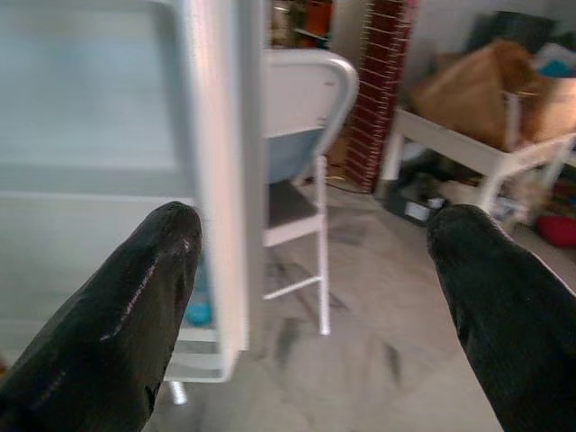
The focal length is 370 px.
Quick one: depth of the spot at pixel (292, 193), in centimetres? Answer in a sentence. The estimated depth of the spot at pixel (292, 193) from the camera is 87.3cm.
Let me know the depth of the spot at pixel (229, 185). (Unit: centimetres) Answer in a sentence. Looking through the camera, the spot at pixel (229, 185) is about 39.2cm away.
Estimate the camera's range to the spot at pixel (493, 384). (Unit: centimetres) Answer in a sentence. The spot at pixel (493, 384) is at a depth of 7.4cm.
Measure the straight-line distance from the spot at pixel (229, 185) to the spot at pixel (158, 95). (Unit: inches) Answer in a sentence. The spot at pixel (229, 185) and the spot at pixel (158, 95) sit about 4.8in from each other.
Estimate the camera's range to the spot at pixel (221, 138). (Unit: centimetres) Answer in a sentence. The depth of the spot at pixel (221, 138) is 35.4cm.
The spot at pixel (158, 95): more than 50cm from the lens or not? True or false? false
